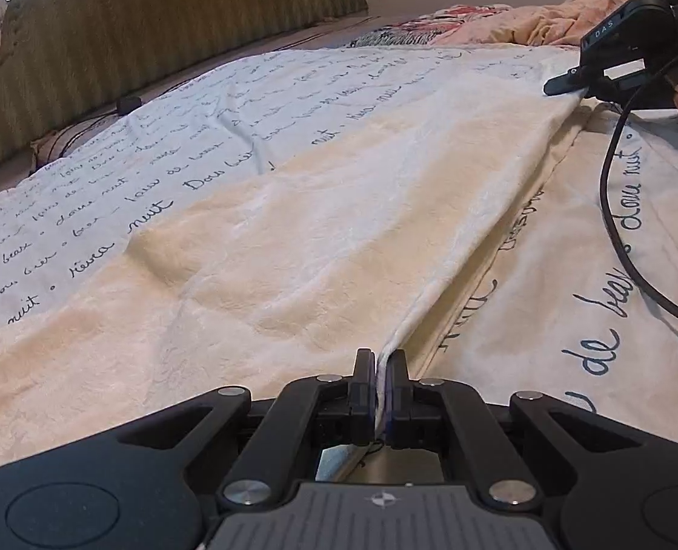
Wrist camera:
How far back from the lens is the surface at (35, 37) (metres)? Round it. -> I'd say 1.05 m.
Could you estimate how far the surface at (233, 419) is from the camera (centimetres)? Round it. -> I'd say 9 cm.
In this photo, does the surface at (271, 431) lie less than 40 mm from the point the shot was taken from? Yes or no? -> No
